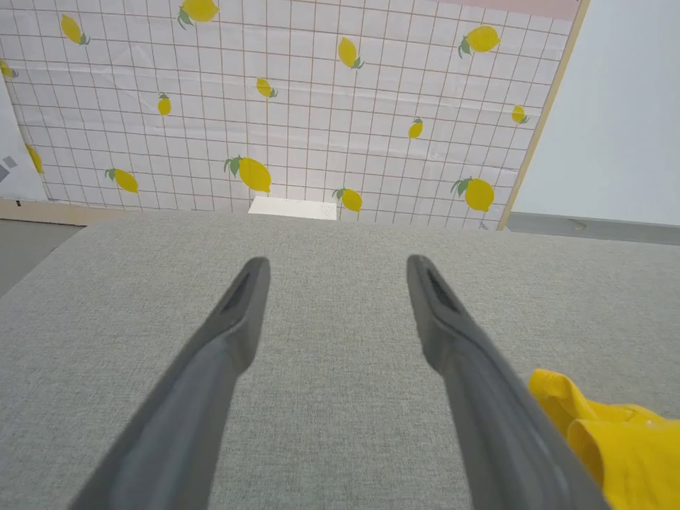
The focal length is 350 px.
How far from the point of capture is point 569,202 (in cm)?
114.9

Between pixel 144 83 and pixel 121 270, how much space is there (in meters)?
0.647

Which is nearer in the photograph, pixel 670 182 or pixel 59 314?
pixel 59 314

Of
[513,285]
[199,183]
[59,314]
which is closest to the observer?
[59,314]

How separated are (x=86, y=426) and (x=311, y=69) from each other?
756mm

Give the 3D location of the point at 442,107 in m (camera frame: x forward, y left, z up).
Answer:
(0.797, -0.237, 0.344)

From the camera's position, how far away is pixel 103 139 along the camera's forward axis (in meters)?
0.813

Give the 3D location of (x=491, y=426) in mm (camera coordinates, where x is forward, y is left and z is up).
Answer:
(65, -28, -31)

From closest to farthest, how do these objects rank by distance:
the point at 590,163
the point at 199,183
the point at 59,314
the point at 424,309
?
the point at 424,309
the point at 59,314
the point at 199,183
the point at 590,163

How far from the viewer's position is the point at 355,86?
30.10 inches

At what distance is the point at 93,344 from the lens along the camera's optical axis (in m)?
0.230

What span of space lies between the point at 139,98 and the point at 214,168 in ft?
0.743

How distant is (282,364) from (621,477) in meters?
0.180

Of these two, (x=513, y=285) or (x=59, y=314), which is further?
(x=513, y=285)

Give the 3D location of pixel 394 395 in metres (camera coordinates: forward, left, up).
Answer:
(0.216, -0.033, -0.086)

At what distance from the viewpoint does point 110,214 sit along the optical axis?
0.921 m

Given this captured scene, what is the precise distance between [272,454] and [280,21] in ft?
2.561

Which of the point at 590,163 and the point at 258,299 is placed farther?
the point at 590,163

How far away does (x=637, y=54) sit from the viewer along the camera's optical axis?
0.896m

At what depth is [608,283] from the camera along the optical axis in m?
0.342

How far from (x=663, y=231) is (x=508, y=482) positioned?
162.3 centimetres

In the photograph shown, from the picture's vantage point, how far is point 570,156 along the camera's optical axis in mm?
1057

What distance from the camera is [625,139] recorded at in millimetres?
1033
